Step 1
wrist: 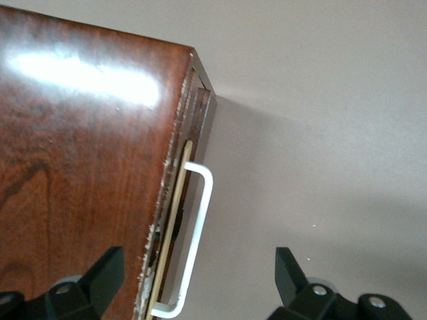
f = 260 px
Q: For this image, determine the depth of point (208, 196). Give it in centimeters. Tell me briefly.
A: Measured from the camera, point (208, 196) is 25.4 cm away.
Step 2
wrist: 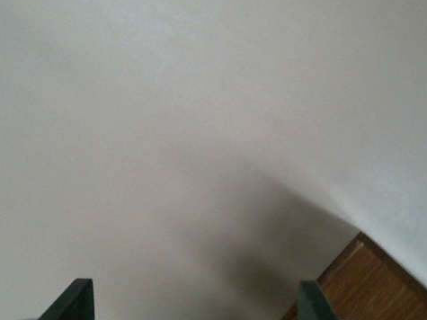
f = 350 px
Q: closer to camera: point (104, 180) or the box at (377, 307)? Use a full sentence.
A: Out of point (104, 180) and the box at (377, 307), closest to the camera is the box at (377, 307).
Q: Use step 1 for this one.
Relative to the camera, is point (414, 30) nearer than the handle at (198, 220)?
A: No
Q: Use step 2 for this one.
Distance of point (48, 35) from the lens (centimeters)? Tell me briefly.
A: Measured from the camera, point (48, 35) is 44.0 cm away.
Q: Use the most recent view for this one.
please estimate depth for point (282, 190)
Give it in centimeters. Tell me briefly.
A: The camera sees point (282, 190) at a depth of 46.2 cm.
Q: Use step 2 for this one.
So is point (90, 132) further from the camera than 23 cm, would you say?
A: Yes
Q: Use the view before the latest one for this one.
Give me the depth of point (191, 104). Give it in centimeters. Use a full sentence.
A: The estimated depth of point (191, 104) from the camera is 22.6 cm.
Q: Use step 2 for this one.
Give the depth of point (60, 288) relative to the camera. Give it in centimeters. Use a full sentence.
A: Relative to the camera, point (60, 288) sits at a depth of 48.9 cm.
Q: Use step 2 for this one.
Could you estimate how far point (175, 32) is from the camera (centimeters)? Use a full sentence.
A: By my estimate, point (175, 32) is 43.6 cm from the camera.
